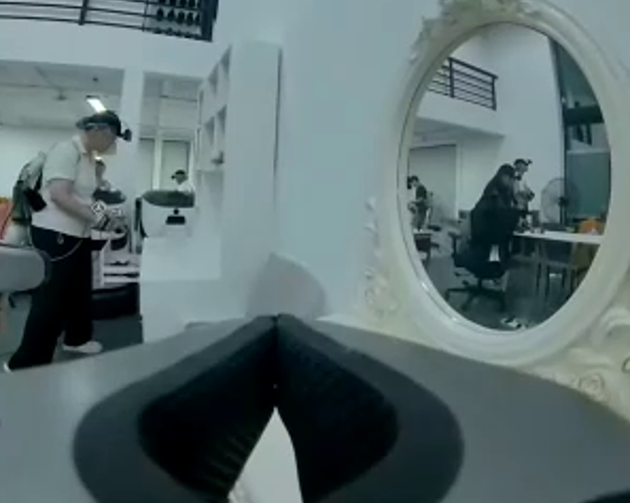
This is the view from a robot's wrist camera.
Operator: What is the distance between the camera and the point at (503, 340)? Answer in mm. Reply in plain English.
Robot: 550 mm from the camera.
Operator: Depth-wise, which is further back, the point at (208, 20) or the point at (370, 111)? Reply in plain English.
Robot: The point at (208, 20) sits farther back.
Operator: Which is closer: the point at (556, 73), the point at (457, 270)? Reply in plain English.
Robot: The closer one is the point at (556, 73).
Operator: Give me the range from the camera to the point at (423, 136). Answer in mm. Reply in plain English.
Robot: Depth: 689 mm.
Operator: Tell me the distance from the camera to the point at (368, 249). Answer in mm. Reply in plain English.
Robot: Depth: 856 mm.
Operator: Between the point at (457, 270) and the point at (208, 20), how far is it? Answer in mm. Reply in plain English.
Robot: Estimated: 3900 mm.
